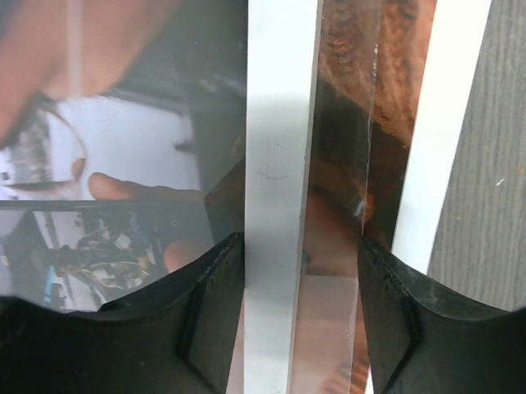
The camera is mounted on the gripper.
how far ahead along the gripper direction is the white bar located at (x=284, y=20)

about 0.031 meters

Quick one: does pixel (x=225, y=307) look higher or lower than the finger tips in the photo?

lower

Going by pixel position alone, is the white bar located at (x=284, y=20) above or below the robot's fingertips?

above

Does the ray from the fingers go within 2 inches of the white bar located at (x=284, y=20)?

no

